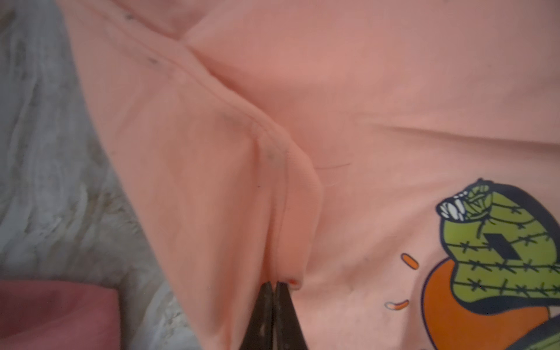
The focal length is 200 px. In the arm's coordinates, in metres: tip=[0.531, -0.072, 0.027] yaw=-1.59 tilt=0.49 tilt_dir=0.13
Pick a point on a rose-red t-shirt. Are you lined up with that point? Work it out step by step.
Rose-red t-shirt: pixel (45, 312)
Where the gripper would land: (276, 284)
Error right in the picture: about -0.114 m
Error up in the picture: about -0.008 m
Picture right, in the arm's axes = (cos(yaw), sin(yaw)) = (cos(-1.59), sin(-1.59)) = (-0.019, -1.000)
Picture up, in the arm's axes = (-sin(yaw), cos(yaw)) = (1.000, -0.019)
Move = error right * picture right + error up * picture up = -0.114 * (-0.019, -1.000) + (-0.008) * (1.000, -0.019) = (-0.006, 0.114) m
Goal = tip + move = (0.531, -0.072) + (-0.006, 0.114) = (0.525, 0.042) m
Distance to move = sqrt((-0.006)^2 + 0.114^2) = 0.114 m
Lined up (within 0.02 m)? 0.114 >= 0.02, so no
